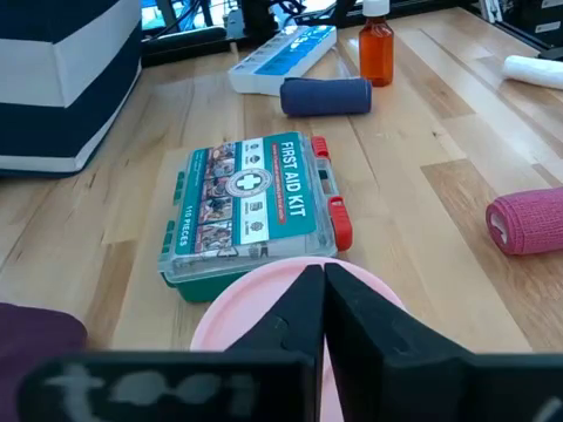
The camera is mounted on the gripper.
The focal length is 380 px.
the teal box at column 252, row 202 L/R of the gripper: left
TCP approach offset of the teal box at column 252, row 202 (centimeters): 18.3
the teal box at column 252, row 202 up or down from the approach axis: down
